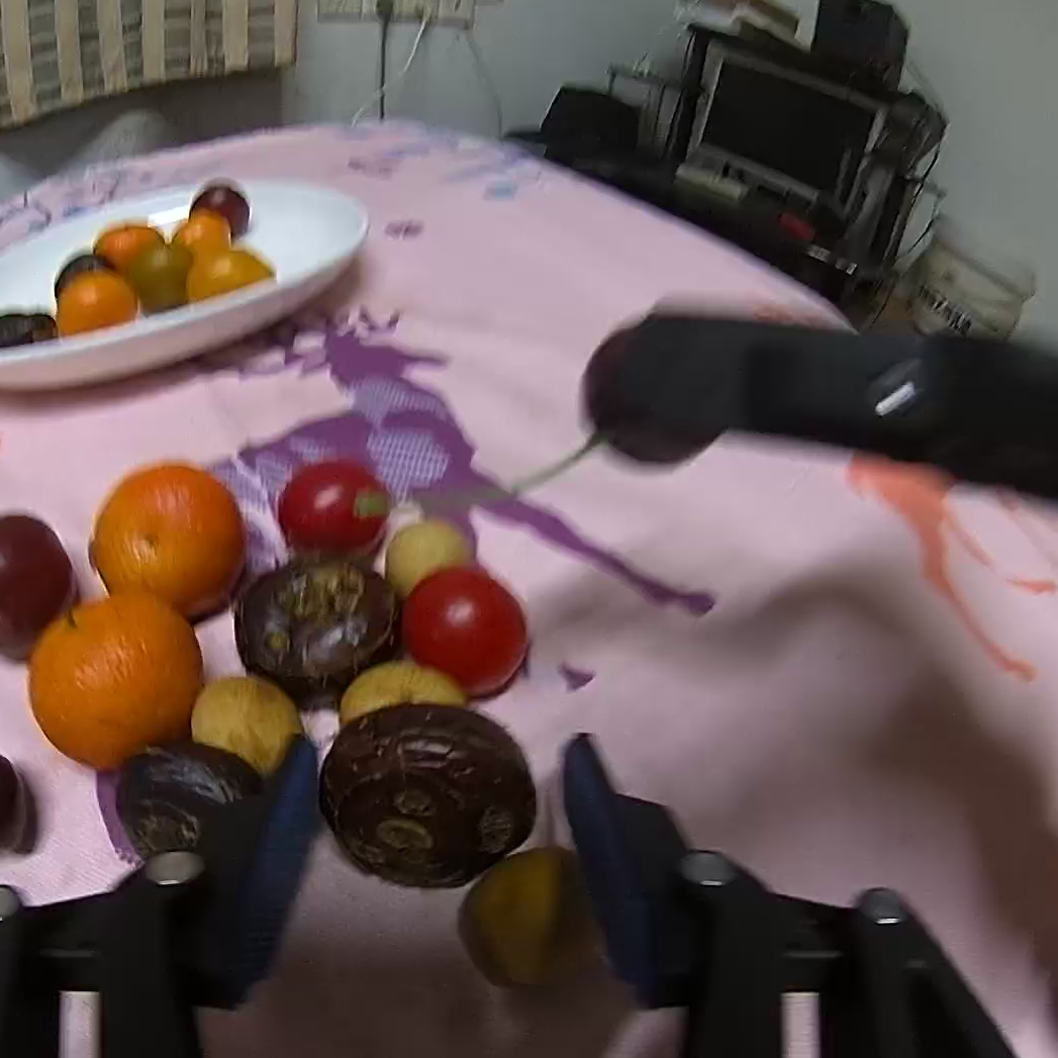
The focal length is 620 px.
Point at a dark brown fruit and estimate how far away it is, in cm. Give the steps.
Location: (427, 797)
Endpoints: (320, 795), (536, 795)
Span in the image = 536 - 320 = 216 px
True span ~ 4.0 cm
Depth = focal length * true span / span in the image = 620 * 4.0 / 216 = 11.5 cm
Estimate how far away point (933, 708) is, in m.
0.154
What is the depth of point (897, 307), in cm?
93.8
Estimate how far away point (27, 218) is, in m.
0.387
